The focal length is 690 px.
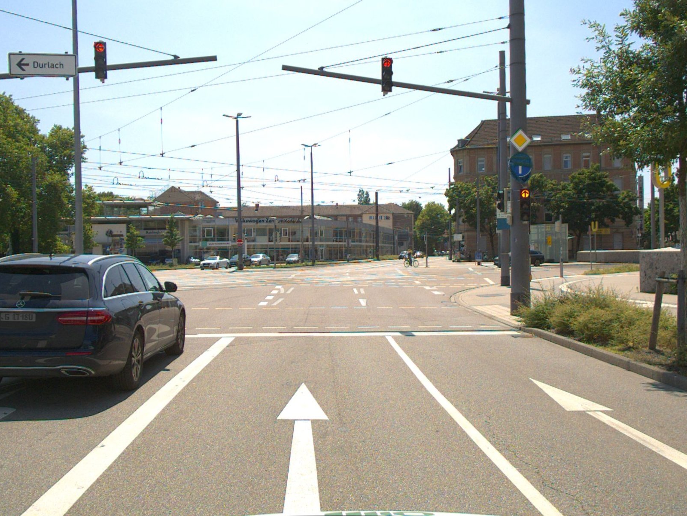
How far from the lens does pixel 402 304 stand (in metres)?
22.7

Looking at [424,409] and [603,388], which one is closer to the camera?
[424,409]

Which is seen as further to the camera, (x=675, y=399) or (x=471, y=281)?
(x=471, y=281)

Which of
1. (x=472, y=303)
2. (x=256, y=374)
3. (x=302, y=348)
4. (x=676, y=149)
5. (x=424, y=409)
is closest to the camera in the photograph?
(x=424, y=409)

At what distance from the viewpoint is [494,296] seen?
982 inches

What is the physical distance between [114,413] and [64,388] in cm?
157

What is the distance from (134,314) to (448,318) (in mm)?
11033

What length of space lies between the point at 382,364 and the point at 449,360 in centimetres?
106

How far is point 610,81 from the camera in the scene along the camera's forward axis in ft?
35.6

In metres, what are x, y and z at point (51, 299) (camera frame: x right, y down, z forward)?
(-2.92, 0.39, 6.94)

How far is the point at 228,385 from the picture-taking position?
8.37 meters

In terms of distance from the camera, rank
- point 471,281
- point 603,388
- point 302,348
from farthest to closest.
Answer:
1. point 471,281
2. point 302,348
3. point 603,388

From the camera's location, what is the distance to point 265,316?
58.7 feet

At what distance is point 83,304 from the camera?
22.7ft

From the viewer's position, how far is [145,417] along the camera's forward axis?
21.6ft

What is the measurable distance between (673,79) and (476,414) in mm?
5553

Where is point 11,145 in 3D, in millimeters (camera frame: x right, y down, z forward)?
(-34994, -11306, 72950)

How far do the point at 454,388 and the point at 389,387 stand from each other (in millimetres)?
765

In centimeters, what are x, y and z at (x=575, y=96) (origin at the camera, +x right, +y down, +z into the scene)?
(357, -236, 1065)

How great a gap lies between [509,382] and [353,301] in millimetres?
15208

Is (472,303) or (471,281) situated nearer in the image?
(472,303)

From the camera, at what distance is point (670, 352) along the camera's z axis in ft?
32.0

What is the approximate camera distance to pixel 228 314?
18.7 meters
